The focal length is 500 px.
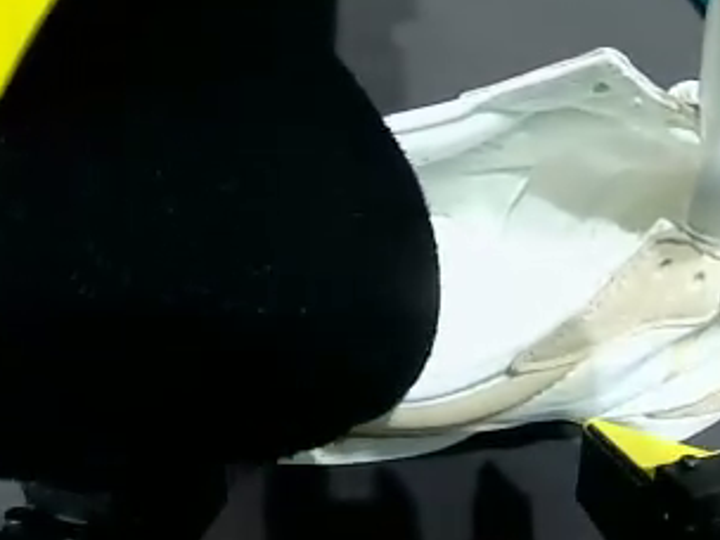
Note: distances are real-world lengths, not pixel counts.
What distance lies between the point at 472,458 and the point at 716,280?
11.4cm

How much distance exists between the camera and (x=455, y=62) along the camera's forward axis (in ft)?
0.870

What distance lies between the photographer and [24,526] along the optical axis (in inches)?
2.29

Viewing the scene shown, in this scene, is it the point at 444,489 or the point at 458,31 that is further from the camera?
the point at 458,31

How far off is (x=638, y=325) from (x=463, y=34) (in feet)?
0.770

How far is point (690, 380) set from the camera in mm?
134

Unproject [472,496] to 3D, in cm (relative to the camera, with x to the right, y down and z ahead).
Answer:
(4.1, 8.6, 17.3)

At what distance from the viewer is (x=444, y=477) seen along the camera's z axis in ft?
0.579

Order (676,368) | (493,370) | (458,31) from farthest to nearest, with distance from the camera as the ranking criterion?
(458,31) > (676,368) > (493,370)

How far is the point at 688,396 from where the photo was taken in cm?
13.6

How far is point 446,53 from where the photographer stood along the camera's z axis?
10.58 inches

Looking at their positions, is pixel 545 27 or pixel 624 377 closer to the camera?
pixel 624 377

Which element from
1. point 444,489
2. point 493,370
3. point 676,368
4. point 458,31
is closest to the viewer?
point 493,370

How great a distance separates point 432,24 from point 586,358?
0.246 m

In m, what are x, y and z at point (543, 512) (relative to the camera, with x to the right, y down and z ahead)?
(0.068, 0.094, 0.167)

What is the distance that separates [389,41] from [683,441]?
26.2 centimetres

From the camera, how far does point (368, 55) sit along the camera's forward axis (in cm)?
27.0

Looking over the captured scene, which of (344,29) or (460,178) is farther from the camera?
(344,29)

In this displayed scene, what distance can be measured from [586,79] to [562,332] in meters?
0.063

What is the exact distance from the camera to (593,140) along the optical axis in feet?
0.430

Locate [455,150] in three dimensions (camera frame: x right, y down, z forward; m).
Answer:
(0.027, -0.034, 0.138)

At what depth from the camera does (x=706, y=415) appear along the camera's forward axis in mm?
155
